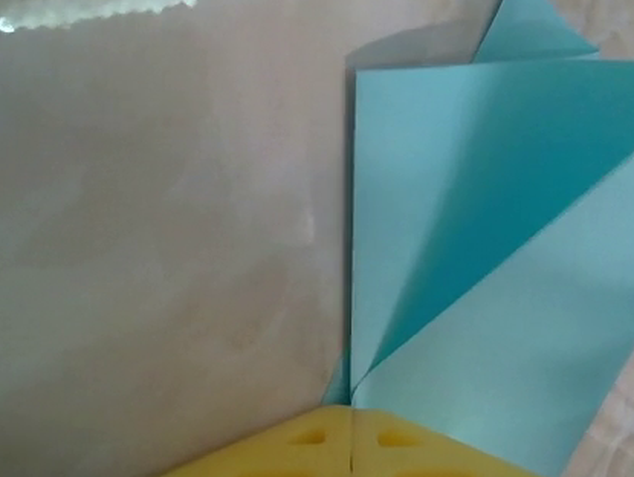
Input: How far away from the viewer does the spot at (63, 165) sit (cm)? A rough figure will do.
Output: Around 6 cm
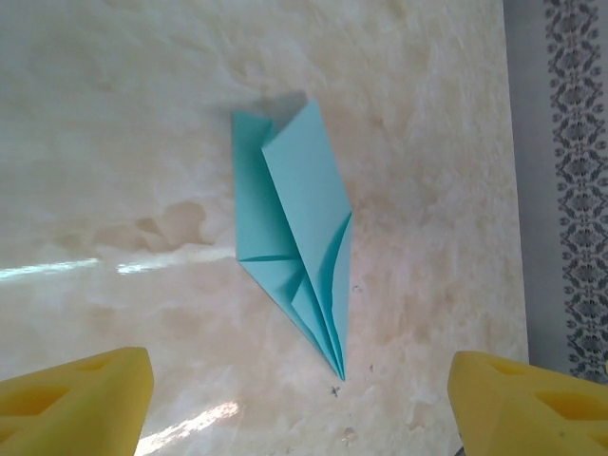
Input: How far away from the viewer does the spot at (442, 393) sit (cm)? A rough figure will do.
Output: Around 40 cm
